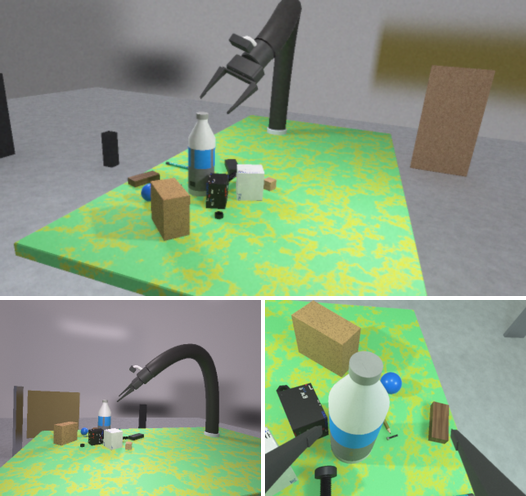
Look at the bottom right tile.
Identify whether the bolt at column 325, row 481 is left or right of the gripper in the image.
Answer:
left
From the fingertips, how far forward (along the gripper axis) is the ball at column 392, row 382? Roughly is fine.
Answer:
10 inches
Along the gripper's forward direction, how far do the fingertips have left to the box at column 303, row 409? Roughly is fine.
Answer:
6 inches
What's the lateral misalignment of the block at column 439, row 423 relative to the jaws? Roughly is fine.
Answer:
right 3 inches
